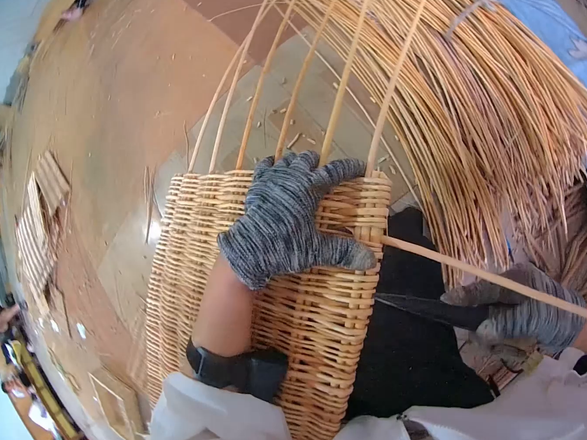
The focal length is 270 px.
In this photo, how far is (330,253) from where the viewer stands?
0.691ft

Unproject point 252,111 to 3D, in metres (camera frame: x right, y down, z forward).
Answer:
(-0.053, -0.140, 0.324)

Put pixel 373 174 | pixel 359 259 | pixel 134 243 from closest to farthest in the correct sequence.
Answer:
1. pixel 359 259
2. pixel 373 174
3. pixel 134 243

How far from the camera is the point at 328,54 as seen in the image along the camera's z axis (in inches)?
26.13

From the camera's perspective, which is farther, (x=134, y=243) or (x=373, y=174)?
(x=134, y=243)

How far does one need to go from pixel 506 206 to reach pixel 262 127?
27.41 inches

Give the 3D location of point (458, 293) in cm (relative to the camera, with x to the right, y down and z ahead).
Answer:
(13.5, 5.8, 18.4)

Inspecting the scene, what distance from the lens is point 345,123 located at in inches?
26.93

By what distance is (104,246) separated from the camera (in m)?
0.988

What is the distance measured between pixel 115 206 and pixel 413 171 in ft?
3.571

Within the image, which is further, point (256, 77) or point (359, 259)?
point (256, 77)

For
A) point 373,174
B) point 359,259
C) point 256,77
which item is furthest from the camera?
point 256,77

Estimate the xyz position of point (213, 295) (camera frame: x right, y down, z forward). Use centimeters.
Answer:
(-7.1, 6.4, 22.0)

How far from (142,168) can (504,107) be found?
1.142 m

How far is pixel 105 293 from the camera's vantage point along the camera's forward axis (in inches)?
39.15

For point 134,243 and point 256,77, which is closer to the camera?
point 256,77

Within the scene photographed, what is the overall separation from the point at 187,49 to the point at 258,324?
0.960 metres

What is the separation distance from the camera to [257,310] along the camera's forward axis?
27.7cm

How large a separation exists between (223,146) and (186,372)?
663 mm

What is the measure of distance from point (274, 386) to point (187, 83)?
0.916 metres

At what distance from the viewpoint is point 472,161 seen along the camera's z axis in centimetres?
53.3

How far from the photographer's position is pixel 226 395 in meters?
0.203

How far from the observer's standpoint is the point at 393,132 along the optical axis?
0.632 meters
